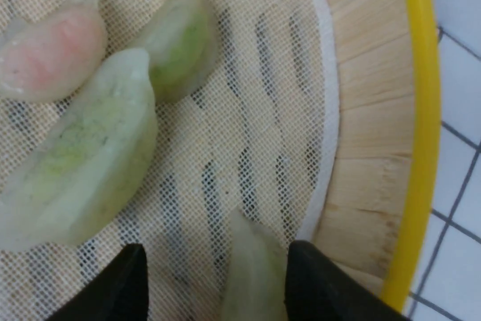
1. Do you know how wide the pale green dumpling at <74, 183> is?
About 3.1 cm
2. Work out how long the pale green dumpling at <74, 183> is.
About 6.2 cm
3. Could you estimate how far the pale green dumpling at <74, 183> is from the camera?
About 11.0 cm
